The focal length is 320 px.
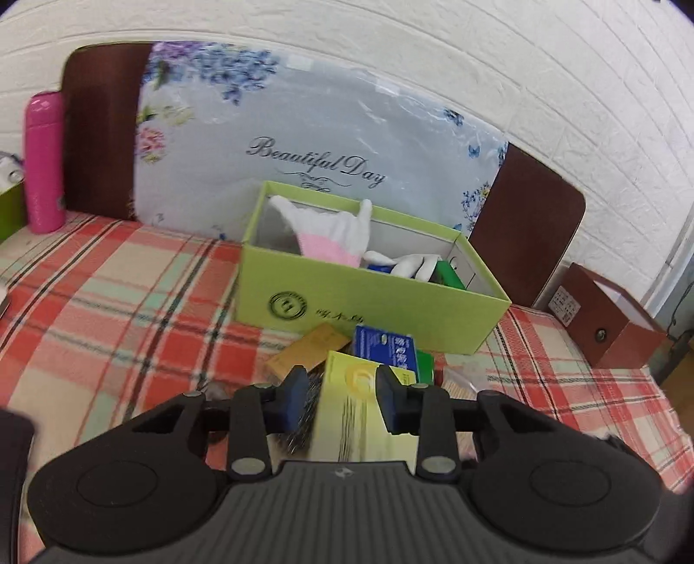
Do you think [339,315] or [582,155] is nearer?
[339,315]

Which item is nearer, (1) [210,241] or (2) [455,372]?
(2) [455,372]

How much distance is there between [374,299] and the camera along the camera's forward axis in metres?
0.29

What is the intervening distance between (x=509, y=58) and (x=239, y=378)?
503 mm

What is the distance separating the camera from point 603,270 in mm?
537

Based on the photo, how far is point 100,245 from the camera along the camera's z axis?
1.024 feet

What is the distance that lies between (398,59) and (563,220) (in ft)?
1.19

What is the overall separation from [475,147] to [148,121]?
0.42 m

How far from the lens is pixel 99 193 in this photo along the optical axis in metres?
0.35

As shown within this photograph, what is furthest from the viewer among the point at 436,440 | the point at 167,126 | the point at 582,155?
the point at 582,155

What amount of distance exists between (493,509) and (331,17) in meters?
0.44

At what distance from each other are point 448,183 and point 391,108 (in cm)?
12.6

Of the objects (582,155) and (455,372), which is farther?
(582,155)

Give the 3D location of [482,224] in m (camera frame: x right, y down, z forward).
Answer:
(0.206, -0.102, 0.435)

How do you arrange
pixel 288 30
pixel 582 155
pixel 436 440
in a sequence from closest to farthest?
pixel 436 440 → pixel 288 30 → pixel 582 155

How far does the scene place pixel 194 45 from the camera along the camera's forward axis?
266 millimetres

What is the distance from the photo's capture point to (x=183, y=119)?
311mm

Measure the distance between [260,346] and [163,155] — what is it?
0.27 meters

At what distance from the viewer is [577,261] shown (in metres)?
0.52

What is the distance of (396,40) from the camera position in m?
0.30

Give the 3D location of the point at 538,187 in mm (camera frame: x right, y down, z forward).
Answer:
(297, -160, 403)

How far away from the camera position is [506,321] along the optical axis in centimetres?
44.6

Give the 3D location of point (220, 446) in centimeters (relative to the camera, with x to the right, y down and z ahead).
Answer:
(-8.5, 10.8, 19.8)
